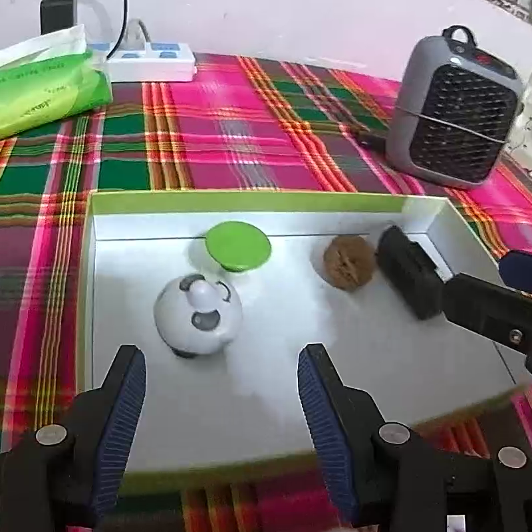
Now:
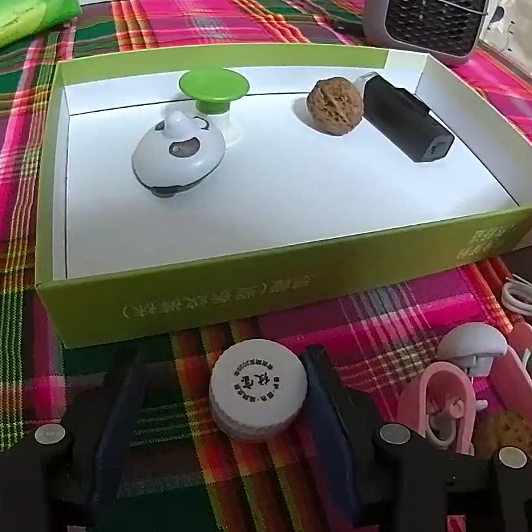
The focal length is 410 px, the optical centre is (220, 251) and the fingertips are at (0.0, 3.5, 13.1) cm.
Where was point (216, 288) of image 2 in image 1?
[224, 473]
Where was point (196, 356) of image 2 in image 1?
[201, 509]
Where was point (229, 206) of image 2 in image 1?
[243, 376]
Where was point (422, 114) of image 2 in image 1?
[429, 276]
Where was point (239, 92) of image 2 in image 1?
[260, 260]
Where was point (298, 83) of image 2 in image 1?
[318, 227]
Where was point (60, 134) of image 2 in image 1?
[89, 276]
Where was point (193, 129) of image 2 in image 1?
[215, 299]
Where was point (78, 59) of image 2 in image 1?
[107, 183]
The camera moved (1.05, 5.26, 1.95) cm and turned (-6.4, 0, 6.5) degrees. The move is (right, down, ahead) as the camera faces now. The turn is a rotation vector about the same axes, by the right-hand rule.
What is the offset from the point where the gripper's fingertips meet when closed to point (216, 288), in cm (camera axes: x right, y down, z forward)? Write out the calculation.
Same point in image 1: (224, 473)
Lens distortion: too large to triangulate
Depth ≈ 11.9 cm
Right of the camera = (x − centre x) × depth / focal length = (216 − 220) × 11.9 / 410 = -0.1 cm
Down from the camera = (y − centre y) × depth / focal length = (288 − 251) × 11.9 / 410 = 1.1 cm
Offset = (right, down, depth) − fingertips = (-0.1, 1.1, 11.9) − (0.0, 3.5, 13.1) = (-0.1, -2.4, -1.2) cm
Between the fingers? no
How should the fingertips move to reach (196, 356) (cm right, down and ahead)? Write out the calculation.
Same point in image 1: (201, 509)
Lens distortion: too large to triangulate
Depth ≈ 13.0 cm
Right of the camera = (x − centre x) × depth / focal length = (196 − 220) × 13.0 / 410 = -0.8 cm
Down from the camera = (y − centre y) × depth / focal length = (356 − 251) × 13.0 / 410 = 3.3 cm
Offset = (right, down, depth) − fingertips = (-0.8, 3.3, 13.0) − (0.0, 3.5, 13.1) = (-0.8, -0.2, -0.1) cm
Between the fingers? yes
